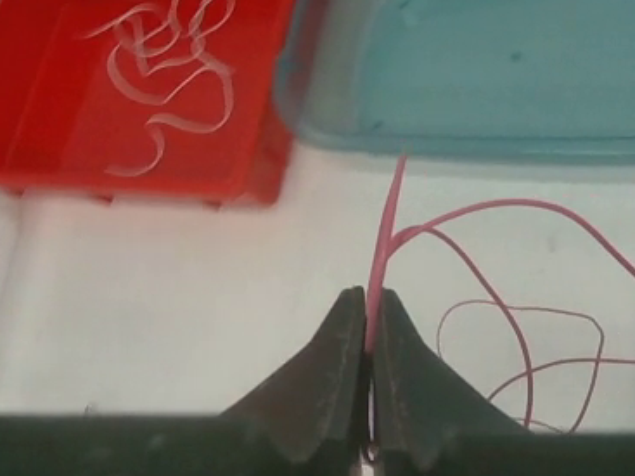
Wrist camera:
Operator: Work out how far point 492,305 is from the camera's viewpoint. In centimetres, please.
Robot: About 51.9 cm
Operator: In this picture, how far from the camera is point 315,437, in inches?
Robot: About 2.9 in
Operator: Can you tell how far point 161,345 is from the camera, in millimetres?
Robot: About 658 mm
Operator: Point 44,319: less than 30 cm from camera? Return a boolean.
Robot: False
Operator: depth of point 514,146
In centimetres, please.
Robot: About 46.6 cm
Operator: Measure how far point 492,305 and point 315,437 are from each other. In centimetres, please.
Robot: About 46.8 cm
